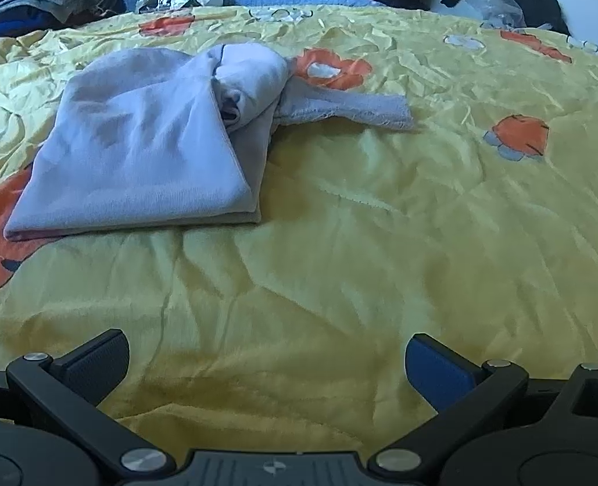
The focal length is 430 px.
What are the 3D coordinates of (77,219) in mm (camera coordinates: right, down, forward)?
(-117, -12, 208)

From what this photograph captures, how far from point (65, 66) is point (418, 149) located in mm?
419

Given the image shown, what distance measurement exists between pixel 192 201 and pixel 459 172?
167mm

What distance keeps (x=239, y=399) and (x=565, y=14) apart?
2.151 m

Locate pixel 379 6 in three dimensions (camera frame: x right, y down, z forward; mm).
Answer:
(151, -426, 692)

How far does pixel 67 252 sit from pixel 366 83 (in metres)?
0.298

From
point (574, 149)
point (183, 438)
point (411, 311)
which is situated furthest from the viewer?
point (574, 149)

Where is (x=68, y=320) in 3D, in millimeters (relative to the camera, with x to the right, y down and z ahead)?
(-101, 35, 169)

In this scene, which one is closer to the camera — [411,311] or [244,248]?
[411,311]

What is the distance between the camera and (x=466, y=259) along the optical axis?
7.92 inches

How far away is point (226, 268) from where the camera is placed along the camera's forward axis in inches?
7.74

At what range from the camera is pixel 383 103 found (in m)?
0.318

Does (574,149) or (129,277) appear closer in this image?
(129,277)

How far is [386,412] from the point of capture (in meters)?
0.144

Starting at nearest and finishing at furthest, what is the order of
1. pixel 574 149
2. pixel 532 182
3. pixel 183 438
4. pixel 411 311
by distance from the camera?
pixel 183 438 < pixel 411 311 < pixel 532 182 < pixel 574 149

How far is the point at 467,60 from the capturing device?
1.533 feet

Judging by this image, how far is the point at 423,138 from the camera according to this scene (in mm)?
295

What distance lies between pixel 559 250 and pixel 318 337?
0.143 metres

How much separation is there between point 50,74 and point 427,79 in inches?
16.69

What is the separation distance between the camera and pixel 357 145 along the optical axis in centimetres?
28.3

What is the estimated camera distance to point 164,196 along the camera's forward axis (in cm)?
21.3

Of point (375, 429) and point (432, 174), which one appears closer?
point (375, 429)

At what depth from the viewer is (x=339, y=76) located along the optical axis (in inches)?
15.29
